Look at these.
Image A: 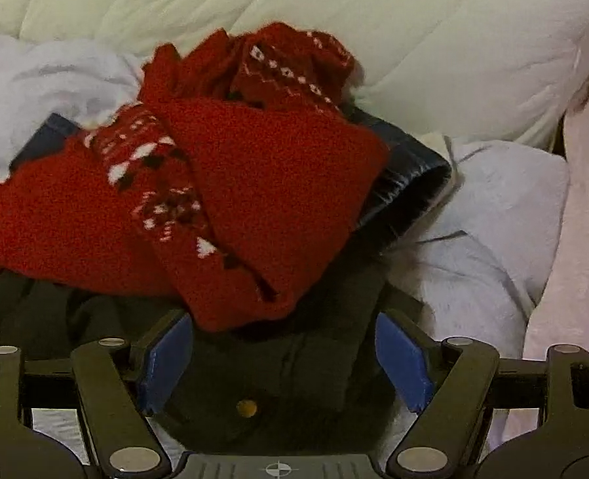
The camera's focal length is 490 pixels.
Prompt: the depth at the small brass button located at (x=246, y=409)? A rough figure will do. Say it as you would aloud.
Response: Three hundred forty-two millimetres

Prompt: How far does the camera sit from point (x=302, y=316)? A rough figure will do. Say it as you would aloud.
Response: Three hundred forty-six millimetres

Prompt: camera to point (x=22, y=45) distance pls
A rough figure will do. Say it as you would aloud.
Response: Six hundred eighty-nine millimetres

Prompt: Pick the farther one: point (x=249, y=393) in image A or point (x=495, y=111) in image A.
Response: Point (x=495, y=111) in image A

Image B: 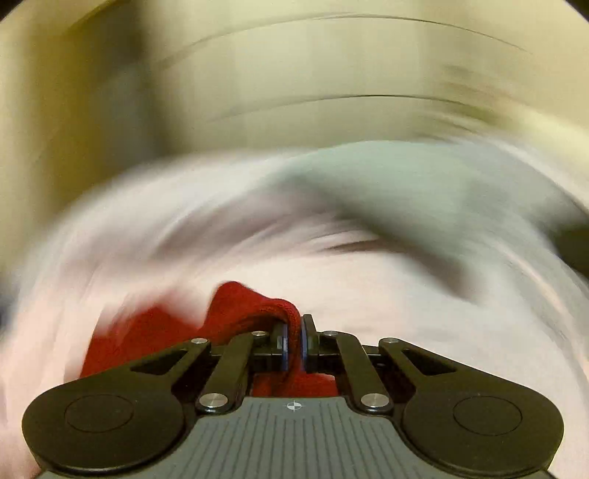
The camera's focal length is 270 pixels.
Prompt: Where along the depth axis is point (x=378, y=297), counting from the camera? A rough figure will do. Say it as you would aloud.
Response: Three hundred ninety-six millimetres

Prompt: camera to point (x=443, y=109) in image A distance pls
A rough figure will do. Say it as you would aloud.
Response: Four hundred seventy millimetres

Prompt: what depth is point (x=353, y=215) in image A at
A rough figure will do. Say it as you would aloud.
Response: Three hundred fifty-seven millimetres

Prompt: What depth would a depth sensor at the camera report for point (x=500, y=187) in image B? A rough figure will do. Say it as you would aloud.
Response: Five hundred fifty-four millimetres

